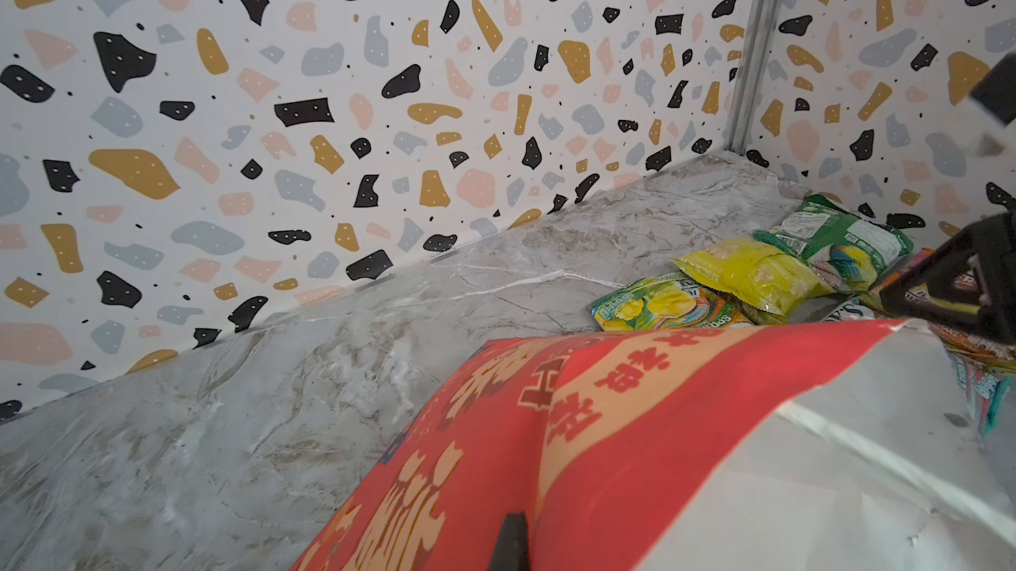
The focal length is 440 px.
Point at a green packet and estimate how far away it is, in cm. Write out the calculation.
Position in the image: (660, 301)
Edge pixels: (591, 303), (727, 298)
Size in the image = sqrt((727 - 591)**2 + (303 - 298)**2) = 136 px
Physical size ~ 14.3 cm
Depth = focal length * physical size / size in the image = 440 * 14.3 / 136 = 46.3 cm
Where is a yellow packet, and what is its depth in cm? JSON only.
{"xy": [742, 266], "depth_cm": 46.2}
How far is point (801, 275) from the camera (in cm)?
46.2
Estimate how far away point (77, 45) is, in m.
0.36
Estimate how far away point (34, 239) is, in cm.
40.8
